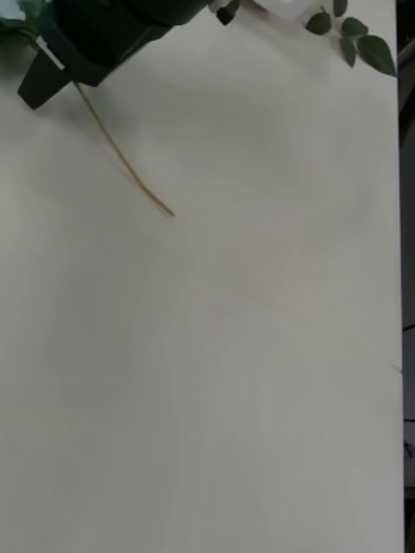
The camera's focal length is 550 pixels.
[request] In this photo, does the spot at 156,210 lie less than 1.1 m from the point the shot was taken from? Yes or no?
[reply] Yes.
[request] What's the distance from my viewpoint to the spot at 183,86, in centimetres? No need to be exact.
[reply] 55 cm.
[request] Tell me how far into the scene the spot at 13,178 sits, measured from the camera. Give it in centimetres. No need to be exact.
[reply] 41 cm.
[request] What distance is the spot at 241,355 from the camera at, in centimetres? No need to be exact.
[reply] 44 cm.
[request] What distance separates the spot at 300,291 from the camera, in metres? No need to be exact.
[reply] 0.50 m.
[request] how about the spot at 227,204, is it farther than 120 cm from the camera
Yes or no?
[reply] No.
